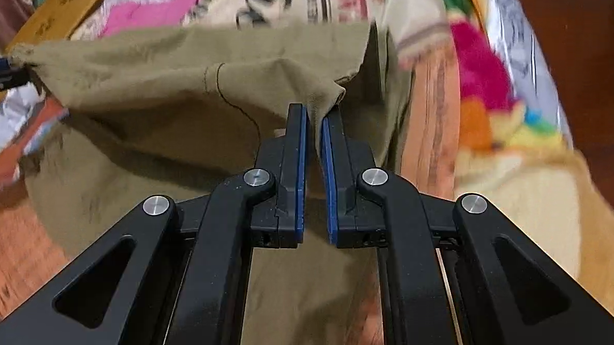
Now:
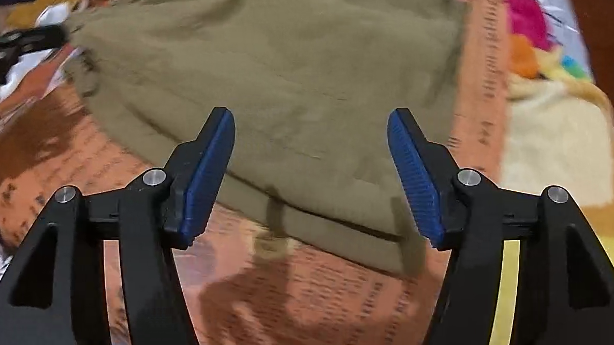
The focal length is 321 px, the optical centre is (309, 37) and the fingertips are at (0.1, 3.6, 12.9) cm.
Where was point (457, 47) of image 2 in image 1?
[400, 126]
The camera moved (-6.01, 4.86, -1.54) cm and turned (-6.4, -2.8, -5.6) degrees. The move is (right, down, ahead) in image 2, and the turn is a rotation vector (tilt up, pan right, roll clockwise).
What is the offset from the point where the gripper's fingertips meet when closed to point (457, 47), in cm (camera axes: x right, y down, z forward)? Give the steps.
Match in image 1: (400, 126)
Lens distortion: too large to triangulate
Estimated depth ≈ 30.4 cm
Right of the camera ≈ 15.3 cm
Down from the camera ≈ 1.0 cm
From the fingertips = (right, down, depth) − fingertips = (15.3, 1.0, 30.4) − (0.1, 3.6, 12.9) = (15.2, -2.6, 17.5) cm
Would the fingertips close on that exact spot? no
